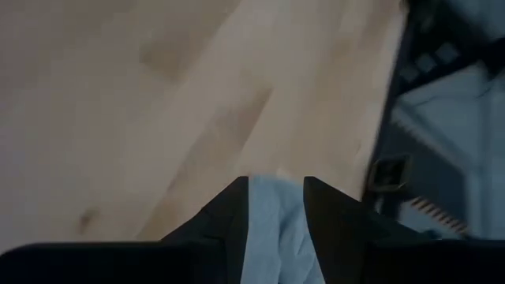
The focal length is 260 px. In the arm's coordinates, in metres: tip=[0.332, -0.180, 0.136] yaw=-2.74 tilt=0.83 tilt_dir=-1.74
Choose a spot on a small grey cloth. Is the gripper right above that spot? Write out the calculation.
Small grey cloth: at (279, 259)
Where the gripper would land: (187, 208)
Offset right in the image ≈ 0.087 m
Offset up in the image ≈ -0.043 m
Image right, in the arm's axes = (cos(yaw), sin(yaw)) = (cos(-2.74), sin(-2.74)) = (-0.920, -0.391)
Image up, in the arm's axes = (-sin(yaw), cos(yaw)) = (0.391, -0.920)
Move = offset right * image right + offset up * image up = 0.087 * (-0.920, -0.391) + (-0.043) * (0.391, -0.920) = (-0.097, 0.006) m
Target = tip + move = (0.332, -0.180) + (-0.097, 0.006) = (0.235, -0.174) m
Length of the move = sqrt((-0.097)^2 + 0.006^2) = 0.097 m
Lined up (within 0.02 m)? 0.097 >= 0.02, so no
